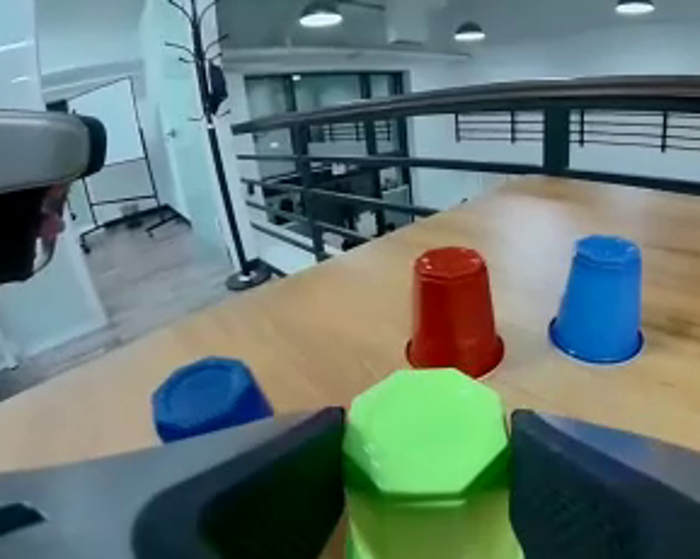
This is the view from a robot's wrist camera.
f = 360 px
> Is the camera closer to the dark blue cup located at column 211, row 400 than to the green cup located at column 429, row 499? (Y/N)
N
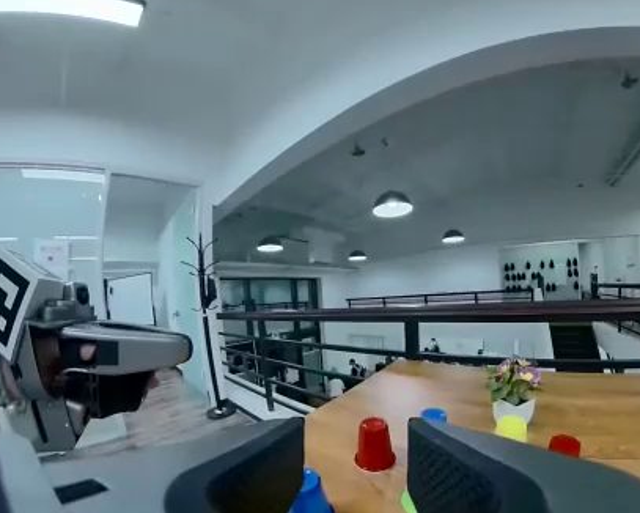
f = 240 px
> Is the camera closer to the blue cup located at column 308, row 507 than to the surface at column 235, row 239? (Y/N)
Y
